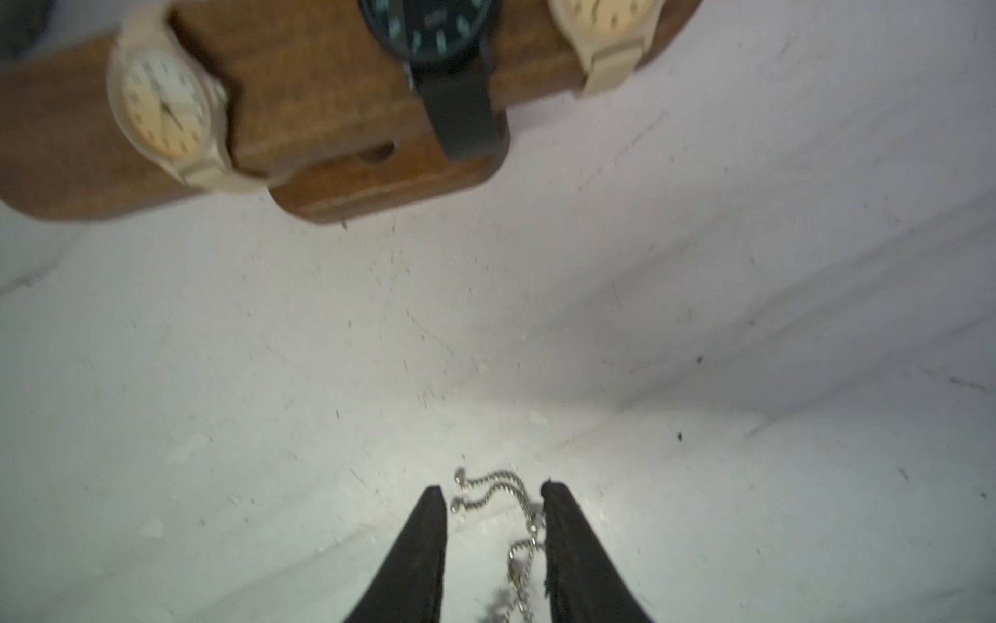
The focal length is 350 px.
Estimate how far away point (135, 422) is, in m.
0.209
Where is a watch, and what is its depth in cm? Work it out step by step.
Position in the image: (167, 100)
Edge pixels: (130, 141), (222, 84)
Span in the image = √((222 - 130)² + (141 - 84)²) = 108 px
Actual span ≈ 3.5 cm
Distance = focal length · actual span / span in the image = 350 · 3.5 / 108 = 11.3 cm
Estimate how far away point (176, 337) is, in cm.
20.8
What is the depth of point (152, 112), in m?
0.108
